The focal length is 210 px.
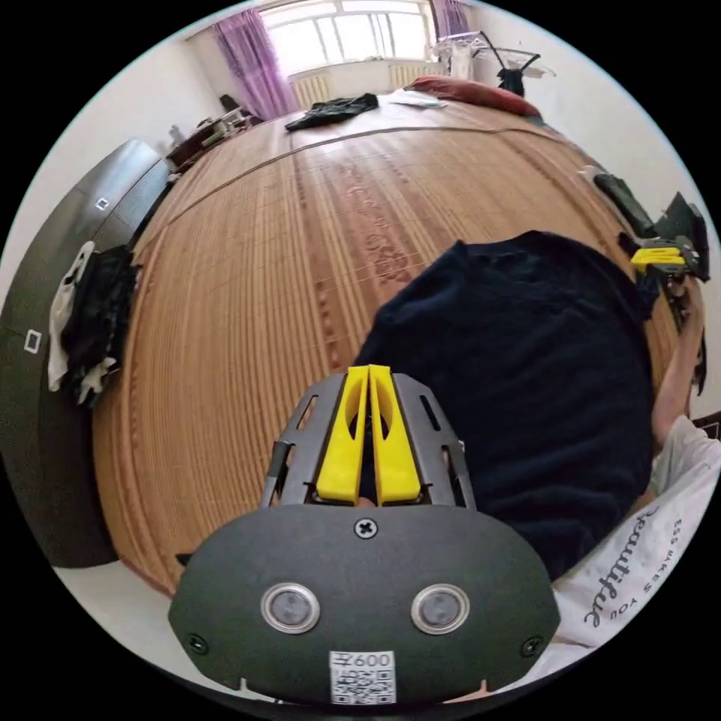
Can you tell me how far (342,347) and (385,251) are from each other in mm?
176

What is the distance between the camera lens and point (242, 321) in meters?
0.316

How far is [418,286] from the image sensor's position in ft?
0.917

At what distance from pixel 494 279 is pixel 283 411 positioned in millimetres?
355

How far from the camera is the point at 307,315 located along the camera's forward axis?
303 mm

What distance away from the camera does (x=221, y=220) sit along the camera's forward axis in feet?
1.330

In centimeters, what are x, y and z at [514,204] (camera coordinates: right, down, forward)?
(32.7, -35.2, 30.7)

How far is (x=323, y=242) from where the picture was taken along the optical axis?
13.19 inches

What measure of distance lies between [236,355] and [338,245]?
0.813ft

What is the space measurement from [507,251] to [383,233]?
21.3cm

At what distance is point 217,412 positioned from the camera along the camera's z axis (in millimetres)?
276

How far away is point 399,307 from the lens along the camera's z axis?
10.80 inches

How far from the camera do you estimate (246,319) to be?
1.036ft

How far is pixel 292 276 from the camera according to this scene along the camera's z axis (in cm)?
32.5

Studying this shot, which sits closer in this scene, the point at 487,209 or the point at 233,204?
the point at 487,209

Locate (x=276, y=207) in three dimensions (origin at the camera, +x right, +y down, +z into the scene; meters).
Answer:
(-0.201, -0.365, 0.381)

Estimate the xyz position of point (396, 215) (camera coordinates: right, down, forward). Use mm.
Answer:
(61, -280, 331)

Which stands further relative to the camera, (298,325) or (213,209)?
(213,209)

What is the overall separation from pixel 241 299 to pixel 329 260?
0.553 feet

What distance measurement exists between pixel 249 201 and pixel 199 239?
0.551ft

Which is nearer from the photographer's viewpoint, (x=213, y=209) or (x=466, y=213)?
(x=466, y=213)
